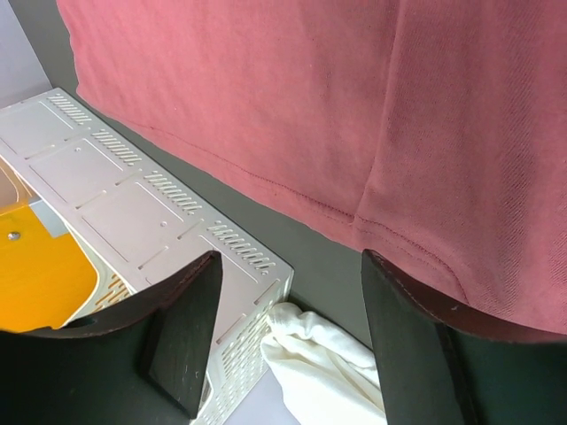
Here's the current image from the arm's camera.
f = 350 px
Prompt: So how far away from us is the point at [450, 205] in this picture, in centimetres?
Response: 13.6 centimetres.

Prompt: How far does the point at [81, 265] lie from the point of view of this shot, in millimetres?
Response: 346 millimetres.

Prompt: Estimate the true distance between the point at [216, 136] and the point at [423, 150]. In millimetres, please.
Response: 130 millimetres.

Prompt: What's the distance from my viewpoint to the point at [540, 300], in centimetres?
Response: 13.4 centimetres.

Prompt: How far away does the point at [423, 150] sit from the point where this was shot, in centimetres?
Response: 12.7 centimetres.

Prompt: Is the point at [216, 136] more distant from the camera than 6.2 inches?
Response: Yes.

